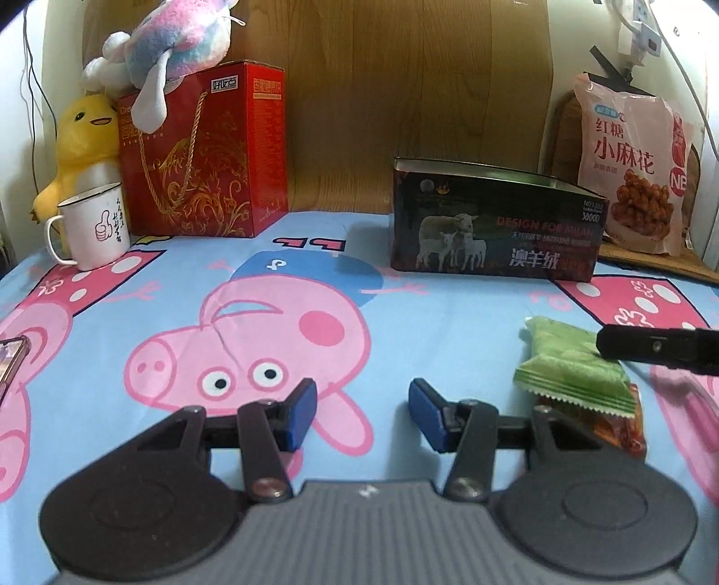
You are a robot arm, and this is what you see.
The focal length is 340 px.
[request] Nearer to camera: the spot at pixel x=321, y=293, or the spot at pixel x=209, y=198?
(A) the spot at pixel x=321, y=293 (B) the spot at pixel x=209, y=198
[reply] (A) the spot at pixel x=321, y=293
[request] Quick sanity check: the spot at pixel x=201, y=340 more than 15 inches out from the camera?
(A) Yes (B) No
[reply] (B) No
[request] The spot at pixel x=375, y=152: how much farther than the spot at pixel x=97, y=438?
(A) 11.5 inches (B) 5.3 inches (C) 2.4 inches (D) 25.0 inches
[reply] (A) 11.5 inches
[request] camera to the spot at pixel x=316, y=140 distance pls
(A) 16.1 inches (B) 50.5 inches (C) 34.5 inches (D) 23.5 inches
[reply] (A) 16.1 inches
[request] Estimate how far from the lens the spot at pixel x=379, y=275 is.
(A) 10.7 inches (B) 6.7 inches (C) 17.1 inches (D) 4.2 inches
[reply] (A) 10.7 inches
